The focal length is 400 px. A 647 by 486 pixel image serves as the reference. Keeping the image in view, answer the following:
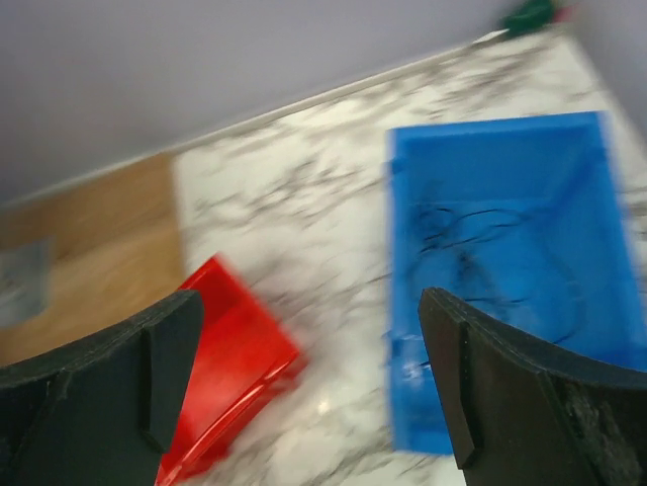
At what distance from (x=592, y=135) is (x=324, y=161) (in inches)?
10.21

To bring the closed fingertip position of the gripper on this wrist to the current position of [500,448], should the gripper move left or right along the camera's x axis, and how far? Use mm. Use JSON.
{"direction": "right", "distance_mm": 43}

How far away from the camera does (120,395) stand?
9.0 centimetres

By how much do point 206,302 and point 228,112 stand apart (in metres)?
0.25

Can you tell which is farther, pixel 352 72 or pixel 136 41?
pixel 352 72

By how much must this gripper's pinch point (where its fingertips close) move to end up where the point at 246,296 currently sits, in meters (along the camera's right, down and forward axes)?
(-0.060, 0.022, 0.178)

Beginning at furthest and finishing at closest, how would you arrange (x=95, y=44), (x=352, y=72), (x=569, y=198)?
(x=352, y=72)
(x=95, y=44)
(x=569, y=198)

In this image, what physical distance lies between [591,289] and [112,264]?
18.34 inches

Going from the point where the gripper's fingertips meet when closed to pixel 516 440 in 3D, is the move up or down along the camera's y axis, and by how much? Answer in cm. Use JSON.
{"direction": "down", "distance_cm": 1.9}

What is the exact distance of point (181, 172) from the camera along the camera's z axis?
1.620 ft

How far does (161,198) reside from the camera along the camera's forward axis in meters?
0.47

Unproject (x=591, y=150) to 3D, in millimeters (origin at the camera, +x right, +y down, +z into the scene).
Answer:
(187, -67, 276)

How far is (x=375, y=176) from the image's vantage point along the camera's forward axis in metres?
0.43

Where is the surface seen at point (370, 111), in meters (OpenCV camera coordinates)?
(0.052, -0.155, 0.462)

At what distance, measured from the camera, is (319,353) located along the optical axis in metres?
0.38

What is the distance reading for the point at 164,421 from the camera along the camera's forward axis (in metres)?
0.11

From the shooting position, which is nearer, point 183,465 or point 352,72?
point 183,465

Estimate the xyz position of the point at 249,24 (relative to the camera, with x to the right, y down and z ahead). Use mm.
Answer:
(-78, -223, 399)

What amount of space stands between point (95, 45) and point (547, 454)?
0.47 m

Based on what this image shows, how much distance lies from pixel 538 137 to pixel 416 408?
23.9 cm

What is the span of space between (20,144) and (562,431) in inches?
23.10

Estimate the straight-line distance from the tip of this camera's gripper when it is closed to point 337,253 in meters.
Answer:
0.26

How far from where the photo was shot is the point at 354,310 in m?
0.38

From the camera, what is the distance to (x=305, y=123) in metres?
0.48

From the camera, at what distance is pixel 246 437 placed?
1.193 feet

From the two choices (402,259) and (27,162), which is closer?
(402,259)

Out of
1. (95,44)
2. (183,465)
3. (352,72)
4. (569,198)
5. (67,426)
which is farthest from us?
(352,72)
